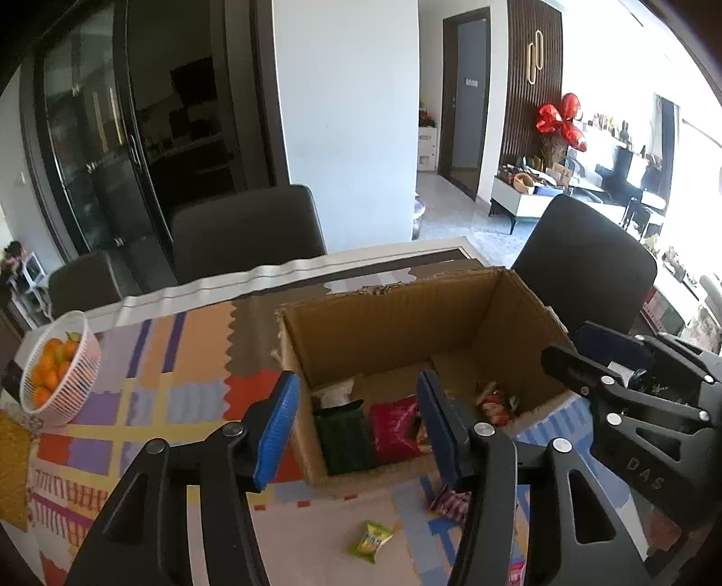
I'm trying to tell which is farther from the camera, the surface at <120, 258> or the surface at <208, 458>. -> The surface at <120, 258>
Give me the direct distance from the surface at <120, 258> to the surface at <555, 435>. (Unit: meters) -> 2.047 metres
please estimate depth for the surface at <555, 435>
(Unit: meters) -> 0.263 metres
What's the straight distance from the surface at <426, 325> over to the surface at <396, 133>? (Unit: meters) -> 1.113 metres
How far from the camera would you say the surface at <542, 339> is? (Unit: meters) -> 0.224 metres
